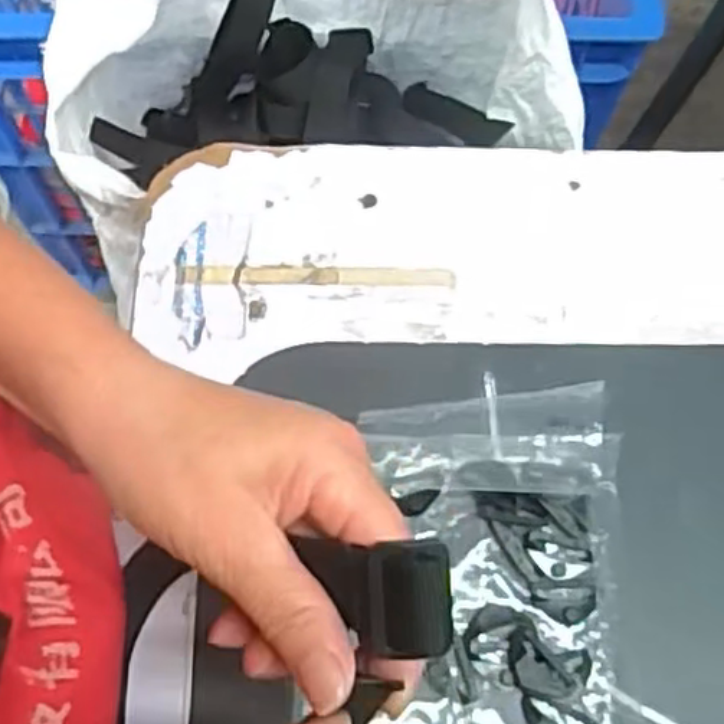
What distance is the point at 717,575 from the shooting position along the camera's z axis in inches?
16.11

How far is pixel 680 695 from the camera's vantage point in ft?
1.275

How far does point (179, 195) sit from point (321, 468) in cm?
23.0

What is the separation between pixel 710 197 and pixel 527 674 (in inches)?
9.87

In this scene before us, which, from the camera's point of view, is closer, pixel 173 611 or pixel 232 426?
pixel 232 426

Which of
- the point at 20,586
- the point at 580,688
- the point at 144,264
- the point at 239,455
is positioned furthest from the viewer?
the point at 144,264

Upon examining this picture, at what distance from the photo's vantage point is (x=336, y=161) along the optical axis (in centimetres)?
47.0

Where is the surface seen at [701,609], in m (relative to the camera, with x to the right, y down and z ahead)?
(0.142, 0.103, 0.403)

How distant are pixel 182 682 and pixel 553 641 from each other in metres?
0.150

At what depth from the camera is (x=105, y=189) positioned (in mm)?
511

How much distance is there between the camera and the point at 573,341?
0.440 m

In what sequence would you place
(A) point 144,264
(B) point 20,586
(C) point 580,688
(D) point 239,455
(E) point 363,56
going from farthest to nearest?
(E) point 363,56 → (A) point 144,264 → (C) point 580,688 → (B) point 20,586 → (D) point 239,455

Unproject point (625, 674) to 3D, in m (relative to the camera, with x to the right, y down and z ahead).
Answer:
(0.106, 0.125, 0.388)

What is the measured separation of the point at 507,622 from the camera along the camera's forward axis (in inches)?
15.38

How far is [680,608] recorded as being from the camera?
1.318ft

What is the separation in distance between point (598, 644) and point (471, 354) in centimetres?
13.4

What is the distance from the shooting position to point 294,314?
44.1 centimetres

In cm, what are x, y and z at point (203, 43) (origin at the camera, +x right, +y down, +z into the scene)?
(-12.3, -24.7, 70.3)

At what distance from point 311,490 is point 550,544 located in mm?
161

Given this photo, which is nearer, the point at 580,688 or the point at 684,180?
the point at 580,688

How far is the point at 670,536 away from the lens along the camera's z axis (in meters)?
0.412

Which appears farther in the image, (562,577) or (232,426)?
(562,577)

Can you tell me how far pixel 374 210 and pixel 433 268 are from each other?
43 millimetres
